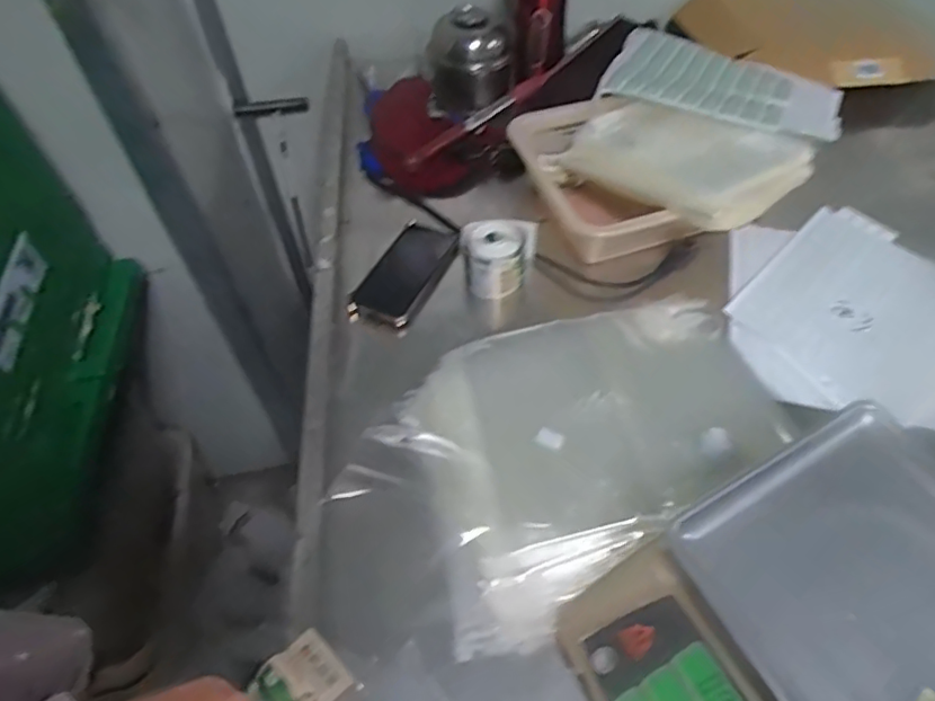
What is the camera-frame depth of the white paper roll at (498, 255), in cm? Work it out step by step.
Edges: (498, 219), (498, 300)
Real span across the view ≈ 10.5 cm
Span in the image = 300 - 219 = 81 px
Focal length ≈ 630 px
Distance = focal length × real span / span in the image = 630 × 10.5 / 81 = 81.7 cm
